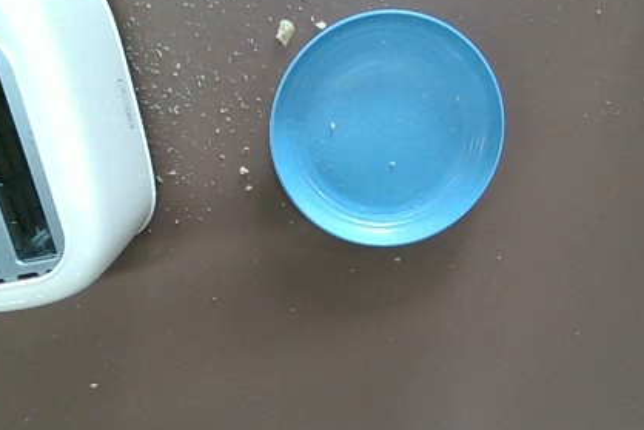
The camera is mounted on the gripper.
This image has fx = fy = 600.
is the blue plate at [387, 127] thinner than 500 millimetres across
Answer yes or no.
Yes.

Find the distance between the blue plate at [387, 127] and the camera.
20.3 inches.

